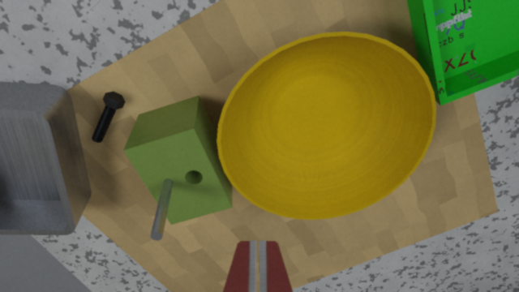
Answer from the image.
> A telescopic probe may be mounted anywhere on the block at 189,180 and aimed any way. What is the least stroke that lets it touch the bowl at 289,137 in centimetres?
0.5
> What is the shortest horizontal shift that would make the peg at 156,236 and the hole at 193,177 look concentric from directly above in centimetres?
2.2
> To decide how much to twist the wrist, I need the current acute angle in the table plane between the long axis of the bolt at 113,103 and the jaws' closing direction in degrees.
59
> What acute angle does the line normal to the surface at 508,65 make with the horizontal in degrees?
0
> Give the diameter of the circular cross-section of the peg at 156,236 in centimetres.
0.9
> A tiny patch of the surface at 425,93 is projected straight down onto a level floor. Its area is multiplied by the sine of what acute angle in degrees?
24
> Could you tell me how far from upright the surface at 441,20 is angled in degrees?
90
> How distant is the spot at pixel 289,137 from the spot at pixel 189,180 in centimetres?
10.7
